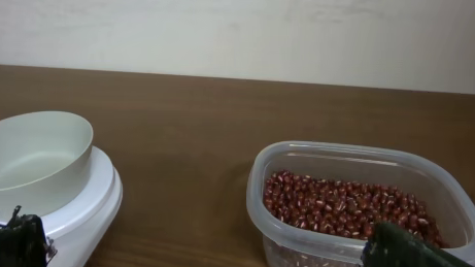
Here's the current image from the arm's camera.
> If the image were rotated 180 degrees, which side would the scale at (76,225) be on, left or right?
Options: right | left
right
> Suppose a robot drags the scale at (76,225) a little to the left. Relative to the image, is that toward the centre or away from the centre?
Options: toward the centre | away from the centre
away from the centre
